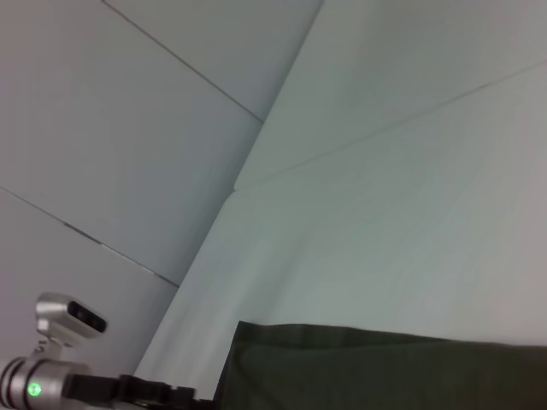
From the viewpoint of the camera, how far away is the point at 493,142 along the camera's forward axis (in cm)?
48.3

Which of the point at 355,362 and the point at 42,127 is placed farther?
the point at 42,127

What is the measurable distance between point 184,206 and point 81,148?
0.748 feet

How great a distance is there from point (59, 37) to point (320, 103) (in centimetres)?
50.1

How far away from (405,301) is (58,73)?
0.80 m

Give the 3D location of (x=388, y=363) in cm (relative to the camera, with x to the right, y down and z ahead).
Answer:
(8.4, 11.9, 39.6)

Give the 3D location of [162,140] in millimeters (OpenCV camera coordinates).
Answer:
(-238, -138, 1069)

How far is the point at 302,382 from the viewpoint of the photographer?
0.46 meters

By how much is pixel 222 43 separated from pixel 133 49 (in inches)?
7.80

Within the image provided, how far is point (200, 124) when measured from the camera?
1.11 metres

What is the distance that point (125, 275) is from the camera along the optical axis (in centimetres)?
101.3

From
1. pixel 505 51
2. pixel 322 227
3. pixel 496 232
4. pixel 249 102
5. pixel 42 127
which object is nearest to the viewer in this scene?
pixel 496 232

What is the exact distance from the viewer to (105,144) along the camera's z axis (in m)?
1.01

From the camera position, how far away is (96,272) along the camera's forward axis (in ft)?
3.23

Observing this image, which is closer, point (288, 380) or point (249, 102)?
point (288, 380)

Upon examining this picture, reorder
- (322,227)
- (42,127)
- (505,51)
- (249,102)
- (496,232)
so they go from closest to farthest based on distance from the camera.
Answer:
(496,232)
(505,51)
(322,227)
(42,127)
(249,102)

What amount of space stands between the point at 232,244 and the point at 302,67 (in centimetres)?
47.5

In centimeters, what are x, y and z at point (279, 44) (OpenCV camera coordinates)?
(0.2, -37.9, 121.2)

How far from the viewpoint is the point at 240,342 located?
63.9cm

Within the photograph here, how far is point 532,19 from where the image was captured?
21.39 inches

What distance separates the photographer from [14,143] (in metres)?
0.93

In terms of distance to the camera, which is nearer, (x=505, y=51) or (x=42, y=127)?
(x=505, y=51)

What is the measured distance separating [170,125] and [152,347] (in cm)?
44.5
